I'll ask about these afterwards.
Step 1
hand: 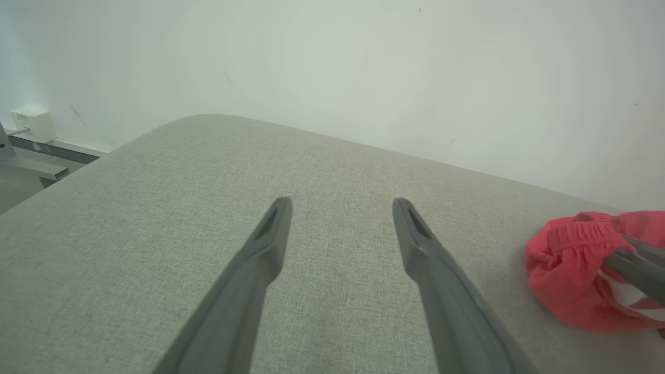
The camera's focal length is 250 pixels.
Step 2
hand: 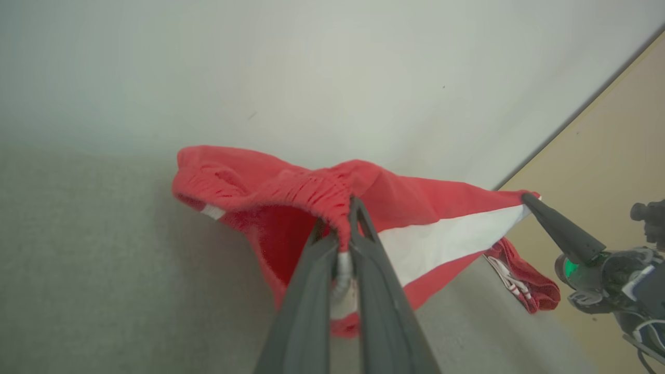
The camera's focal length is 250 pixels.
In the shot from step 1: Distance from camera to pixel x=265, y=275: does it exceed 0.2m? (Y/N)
N.
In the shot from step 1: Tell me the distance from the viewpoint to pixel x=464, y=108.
It's 0.595m away.
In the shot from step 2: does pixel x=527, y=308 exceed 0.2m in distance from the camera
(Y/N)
Y.
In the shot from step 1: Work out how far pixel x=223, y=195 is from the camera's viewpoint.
Around 0.269m.
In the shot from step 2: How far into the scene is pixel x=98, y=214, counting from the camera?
0.139m from the camera.
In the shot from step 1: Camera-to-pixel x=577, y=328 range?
Close to 0.213m.
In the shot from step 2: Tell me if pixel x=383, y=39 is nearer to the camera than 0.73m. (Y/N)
Y.
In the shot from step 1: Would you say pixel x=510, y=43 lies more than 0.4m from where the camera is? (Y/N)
Y.
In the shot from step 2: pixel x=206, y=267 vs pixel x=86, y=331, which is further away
Pixel x=206, y=267 lies farther out.
